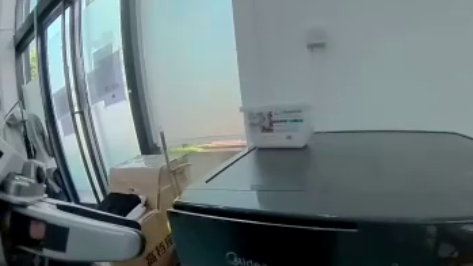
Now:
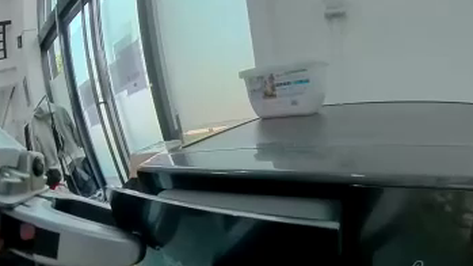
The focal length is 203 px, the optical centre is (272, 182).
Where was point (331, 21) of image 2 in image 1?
[312, 49]
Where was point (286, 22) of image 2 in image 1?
[271, 48]
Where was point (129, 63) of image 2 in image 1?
[108, 73]
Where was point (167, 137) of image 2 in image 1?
[145, 151]
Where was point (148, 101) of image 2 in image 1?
[126, 113]
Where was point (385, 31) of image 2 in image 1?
[360, 62]
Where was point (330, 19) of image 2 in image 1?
[311, 48]
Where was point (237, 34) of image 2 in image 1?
[221, 54]
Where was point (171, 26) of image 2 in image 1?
[154, 40]
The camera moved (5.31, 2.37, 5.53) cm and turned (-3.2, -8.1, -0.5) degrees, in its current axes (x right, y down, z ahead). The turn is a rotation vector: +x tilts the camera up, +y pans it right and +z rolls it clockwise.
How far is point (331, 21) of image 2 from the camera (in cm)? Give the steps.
In image 1: (312, 49)
Lens distortion: too large to triangulate
Depth by eye ~ 66.6 cm
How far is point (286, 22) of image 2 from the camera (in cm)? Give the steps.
In image 1: (271, 48)
Lens distortion: too large to triangulate
Depth by eye ~ 71.8 cm
